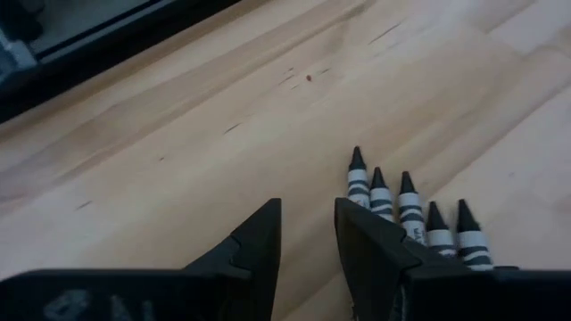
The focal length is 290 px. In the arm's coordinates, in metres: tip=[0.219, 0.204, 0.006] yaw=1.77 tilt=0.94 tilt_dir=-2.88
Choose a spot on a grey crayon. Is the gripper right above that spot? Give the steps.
Grey crayon: at (475, 253)
Spot straight below the gripper: (314, 225)
Gap right in the picture ~ 0.056 m
Gap up in the picture ~ -0.015 m
Picture right, in the arm's axes = (cos(yaw), sin(yaw)) = (cos(1.77), sin(1.77)) = (-0.198, 0.980)
Picture up, in the arm's axes = (-sin(yaw), cos(yaw)) = (-0.980, -0.198)
Move = gap right * picture right + gap up * picture up = 0.056 * (-0.198, 0.980) + (-0.015) * (-0.980, -0.198) = (0.004, 0.058) m
Target = tip + move = (0.219, 0.204) + (0.004, 0.058) = (0.223, 0.262) m
Length of the move = sqrt(0.004**2 + 0.058**2) = 0.058 m
Lined up (within 0.02 m)? 0.058 >= 0.02, so no
